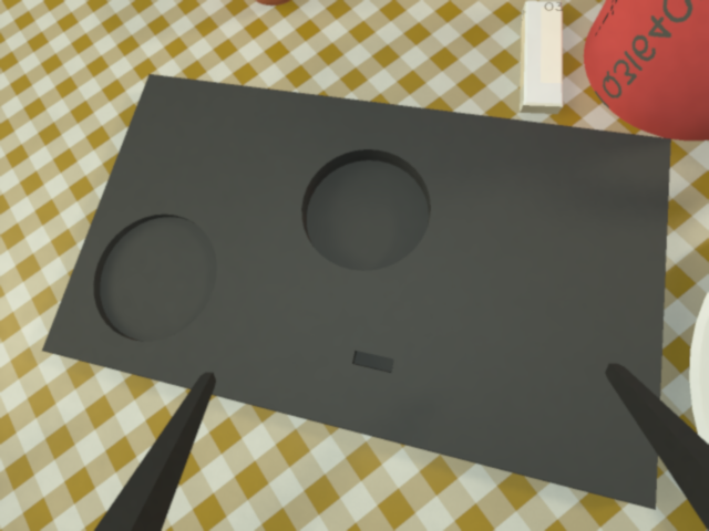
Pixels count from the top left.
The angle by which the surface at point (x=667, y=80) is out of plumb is 2°.
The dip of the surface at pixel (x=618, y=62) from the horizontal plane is 88°.
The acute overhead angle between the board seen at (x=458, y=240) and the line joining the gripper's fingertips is 14°.
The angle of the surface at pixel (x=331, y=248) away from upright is 90°.
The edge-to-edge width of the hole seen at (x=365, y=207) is 2 inches.
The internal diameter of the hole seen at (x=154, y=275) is 2 inches.
